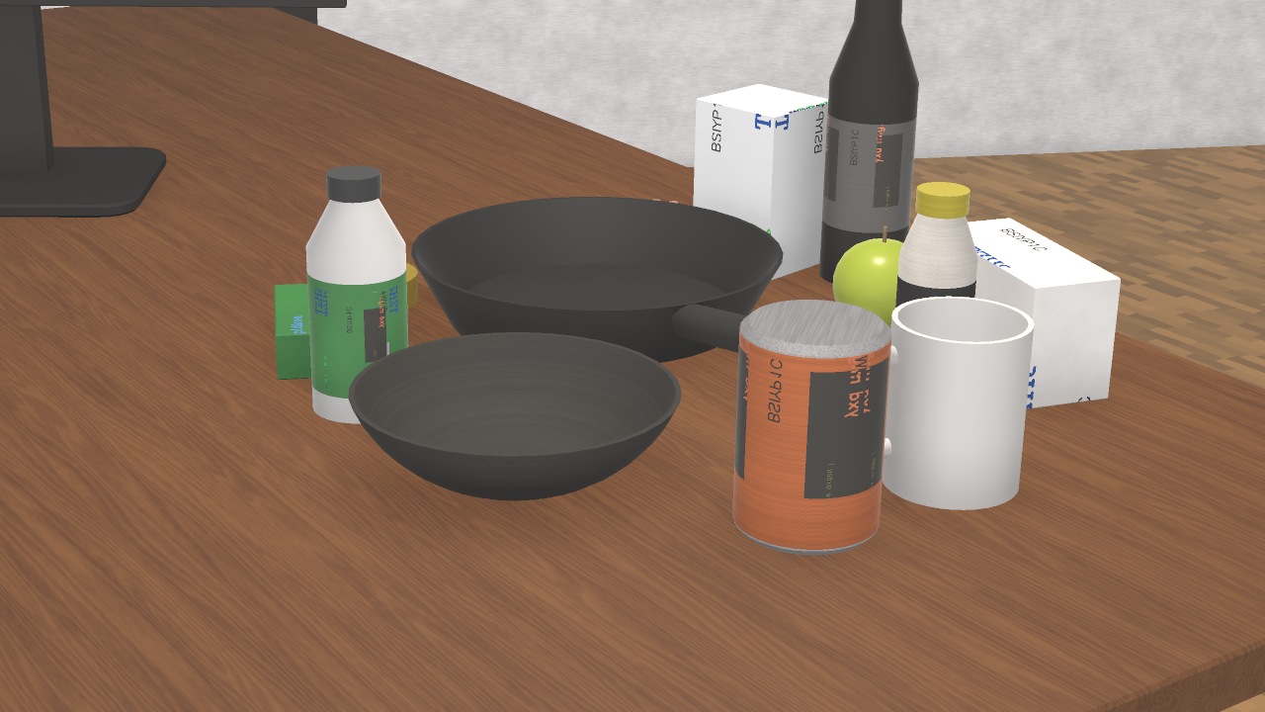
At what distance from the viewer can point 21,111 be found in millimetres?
1542

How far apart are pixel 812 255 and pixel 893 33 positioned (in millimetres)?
173

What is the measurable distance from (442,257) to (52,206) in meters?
0.348

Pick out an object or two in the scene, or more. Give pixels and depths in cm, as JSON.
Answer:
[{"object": "bowl", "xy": [515, 411], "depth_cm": 111.6}, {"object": "pan", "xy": [601, 272], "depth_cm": 136.9}]

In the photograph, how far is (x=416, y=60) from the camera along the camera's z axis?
4067 millimetres

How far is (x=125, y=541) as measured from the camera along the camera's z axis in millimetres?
978

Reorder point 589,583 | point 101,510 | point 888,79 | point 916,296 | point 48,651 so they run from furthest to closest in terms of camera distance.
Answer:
point 888,79
point 916,296
point 101,510
point 589,583
point 48,651

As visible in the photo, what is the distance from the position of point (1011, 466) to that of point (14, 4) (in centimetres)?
87.6

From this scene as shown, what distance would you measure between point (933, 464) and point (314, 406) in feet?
1.168

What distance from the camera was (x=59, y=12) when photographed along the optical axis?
86.68 inches

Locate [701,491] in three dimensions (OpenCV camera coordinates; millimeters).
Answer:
(36, 71, 1044)

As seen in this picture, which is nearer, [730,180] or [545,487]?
[545,487]

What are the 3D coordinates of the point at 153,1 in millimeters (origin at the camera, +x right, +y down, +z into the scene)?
(-363, -269, 1507)

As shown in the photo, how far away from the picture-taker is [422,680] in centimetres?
85.7

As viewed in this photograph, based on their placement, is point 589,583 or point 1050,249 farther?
point 1050,249

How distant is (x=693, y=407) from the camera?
1.153 meters

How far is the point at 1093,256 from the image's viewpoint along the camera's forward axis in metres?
3.726

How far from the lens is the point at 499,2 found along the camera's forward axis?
13.317 feet
